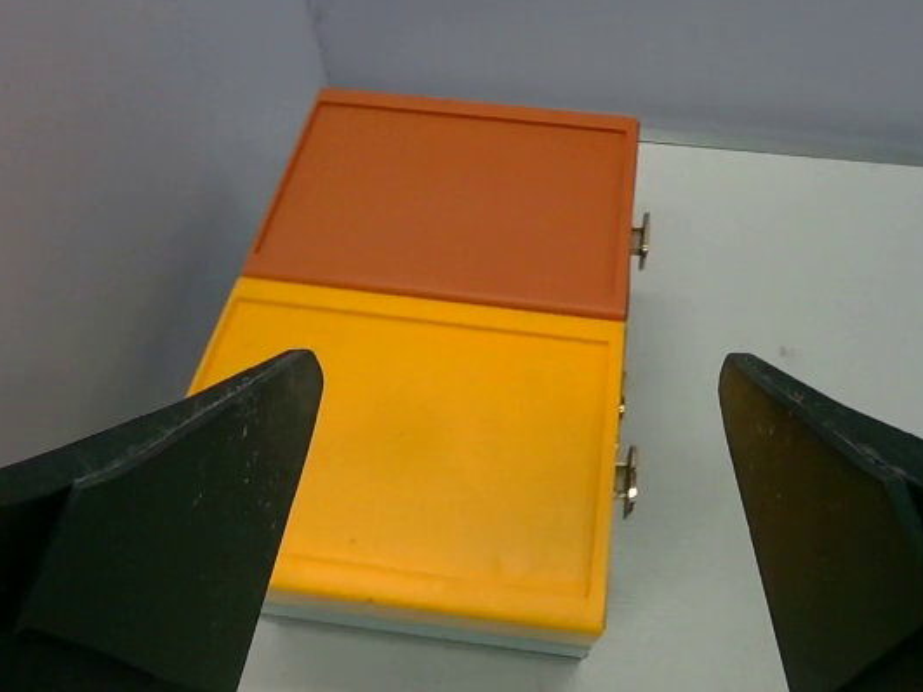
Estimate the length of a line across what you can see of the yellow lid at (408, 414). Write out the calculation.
Actual size: about 16.0 cm
Edge pixels: (386, 606), (422, 301)
Size in the image = sqrt((422 - 386)^2 + (606 - 301)^2) = 307 px
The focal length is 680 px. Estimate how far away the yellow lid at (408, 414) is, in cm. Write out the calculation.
Depth = focal length * actual size / size in the image = 680 * 16.0 / 307 = 35.4 cm
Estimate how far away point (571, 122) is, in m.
0.466
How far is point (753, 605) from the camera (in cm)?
51.8
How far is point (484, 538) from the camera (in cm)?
32.6
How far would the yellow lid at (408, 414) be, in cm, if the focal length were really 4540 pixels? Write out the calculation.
Depth = focal length * actual size / size in the image = 4540 * 16.0 / 307 = 236.6 cm
